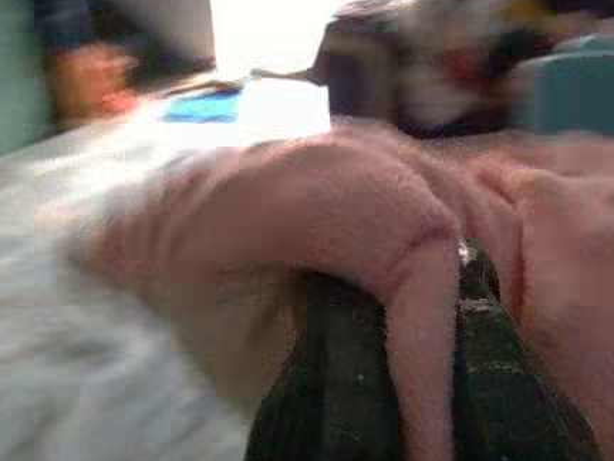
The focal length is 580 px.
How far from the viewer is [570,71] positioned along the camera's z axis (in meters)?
0.91

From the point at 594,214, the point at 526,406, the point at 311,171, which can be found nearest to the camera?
the point at 526,406

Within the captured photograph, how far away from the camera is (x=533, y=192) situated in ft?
0.40

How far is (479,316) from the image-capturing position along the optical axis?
0.07 metres

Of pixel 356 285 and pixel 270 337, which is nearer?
pixel 356 285

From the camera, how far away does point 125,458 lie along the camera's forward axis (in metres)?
0.99

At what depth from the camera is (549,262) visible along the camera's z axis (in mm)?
104

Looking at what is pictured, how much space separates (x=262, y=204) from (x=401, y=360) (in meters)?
0.04

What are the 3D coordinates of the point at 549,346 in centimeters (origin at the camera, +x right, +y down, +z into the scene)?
(3.9, 1.9, 9.0)

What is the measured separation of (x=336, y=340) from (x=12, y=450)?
111.7 centimetres

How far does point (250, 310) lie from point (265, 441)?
0.05m

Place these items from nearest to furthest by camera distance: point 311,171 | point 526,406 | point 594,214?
point 526,406 < point 311,171 < point 594,214

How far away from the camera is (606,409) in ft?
0.26

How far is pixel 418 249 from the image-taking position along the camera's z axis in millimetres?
75

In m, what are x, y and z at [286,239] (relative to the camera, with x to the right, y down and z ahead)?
(-0.003, 0.001, 0.086)

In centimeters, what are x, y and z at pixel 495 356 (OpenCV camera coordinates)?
(2.1, 1.4, 6.4)

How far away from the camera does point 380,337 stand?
6.9cm

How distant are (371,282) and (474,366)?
0.02 meters

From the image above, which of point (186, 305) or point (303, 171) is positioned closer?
point (303, 171)

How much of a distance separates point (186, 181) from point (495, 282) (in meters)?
0.08

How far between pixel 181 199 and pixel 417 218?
65mm

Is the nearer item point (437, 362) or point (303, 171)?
point (437, 362)

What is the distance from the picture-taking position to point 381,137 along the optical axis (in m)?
0.10
